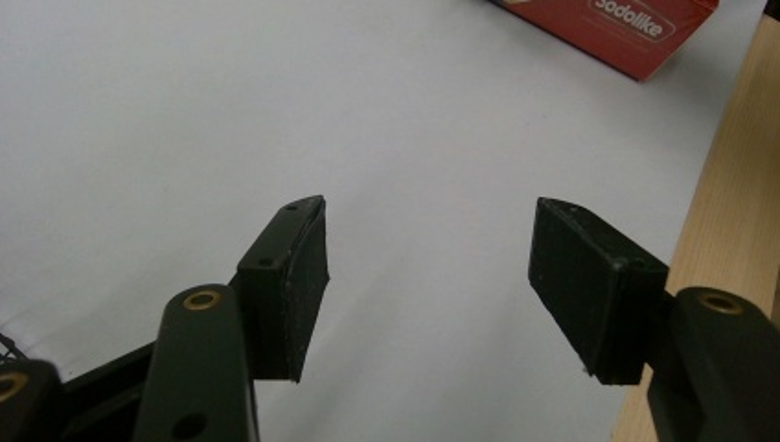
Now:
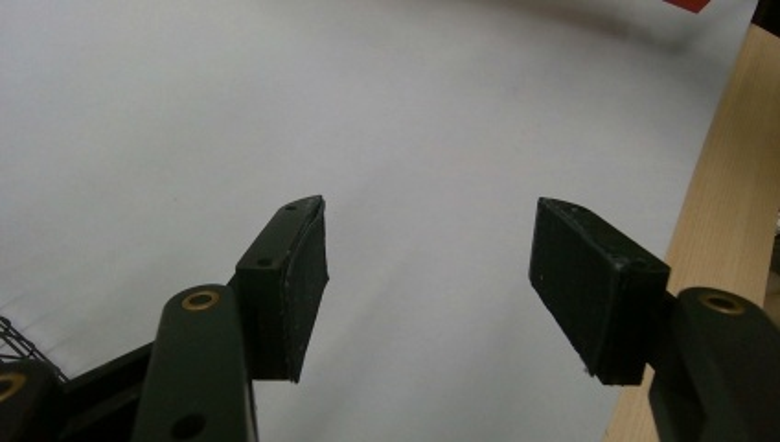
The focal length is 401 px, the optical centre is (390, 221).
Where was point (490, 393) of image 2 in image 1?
[488, 394]
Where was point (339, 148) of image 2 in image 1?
[338, 142]
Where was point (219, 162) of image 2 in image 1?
[216, 156]
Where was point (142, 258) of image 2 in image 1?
[136, 253]
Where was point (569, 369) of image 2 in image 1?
[569, 369]
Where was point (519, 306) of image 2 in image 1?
[520, 306]
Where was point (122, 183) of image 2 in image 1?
[116, 176]
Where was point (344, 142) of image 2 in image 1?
[343, 137]
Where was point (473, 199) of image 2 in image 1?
[474, 196]
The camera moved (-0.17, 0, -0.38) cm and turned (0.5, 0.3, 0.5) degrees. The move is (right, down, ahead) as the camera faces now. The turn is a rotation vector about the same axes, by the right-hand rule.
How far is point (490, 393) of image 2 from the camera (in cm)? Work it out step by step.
In image 1: (488, 394)
Lens distortion: small
With the camera's turn undone = (488, 394) rotated by (-0.5, -0.3, -0.5) degrees = (488, 397)
Parallax in y = 397 - 393 = 4 px, too small to triangulate
Estimated depth ~ 17.1 cm
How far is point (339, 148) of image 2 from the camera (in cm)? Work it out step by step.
In image 1: (338, 142)
Lens distortion: small
With the camera's turn undone = (338, 142) rotated by (-0.5, -0.3, -0.5) degrees = (335, 146)
Parallax in x = 335 - 339 = -4 px, too small to triangulate
Estimated depth ~ 20.9 cm
